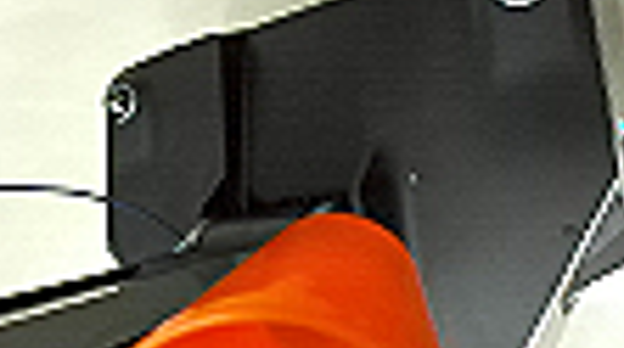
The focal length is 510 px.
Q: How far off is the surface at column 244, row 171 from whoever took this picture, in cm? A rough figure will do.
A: Approx. 65 cm
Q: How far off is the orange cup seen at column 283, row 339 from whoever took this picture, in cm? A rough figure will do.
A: Approx. 15 cm
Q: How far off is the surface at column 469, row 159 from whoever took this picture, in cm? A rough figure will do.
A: Approx. 46 cm
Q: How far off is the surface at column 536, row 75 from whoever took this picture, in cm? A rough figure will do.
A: Approx. 43 cm
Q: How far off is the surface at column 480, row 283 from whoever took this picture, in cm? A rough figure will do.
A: Approx. 44 cm
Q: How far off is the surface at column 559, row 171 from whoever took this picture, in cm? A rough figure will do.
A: Approx. 42 cm
